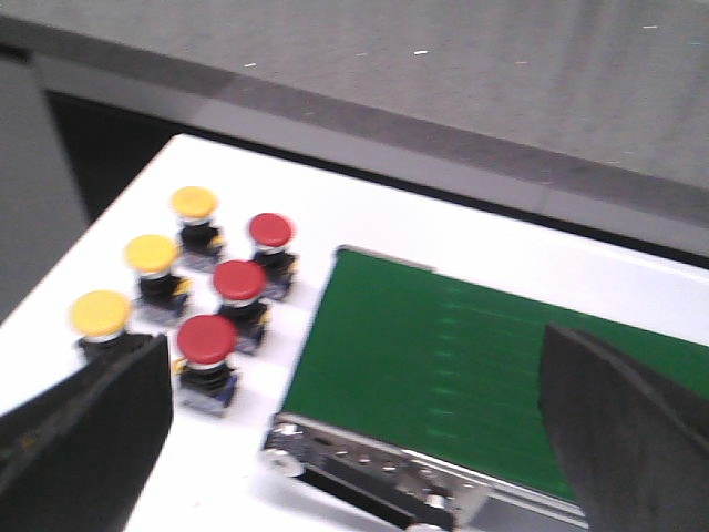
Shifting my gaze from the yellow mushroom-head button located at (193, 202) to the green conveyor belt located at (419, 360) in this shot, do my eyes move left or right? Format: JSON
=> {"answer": "right"}
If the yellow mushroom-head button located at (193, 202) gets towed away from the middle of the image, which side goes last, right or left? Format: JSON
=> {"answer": "right"}
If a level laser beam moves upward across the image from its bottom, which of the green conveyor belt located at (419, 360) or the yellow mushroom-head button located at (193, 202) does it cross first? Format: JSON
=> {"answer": "the green conveyor belt"}
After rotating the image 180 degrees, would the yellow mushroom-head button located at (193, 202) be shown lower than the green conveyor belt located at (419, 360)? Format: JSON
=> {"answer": "yes"}
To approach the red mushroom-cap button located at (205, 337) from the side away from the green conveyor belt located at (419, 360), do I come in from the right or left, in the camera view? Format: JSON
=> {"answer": "left"}
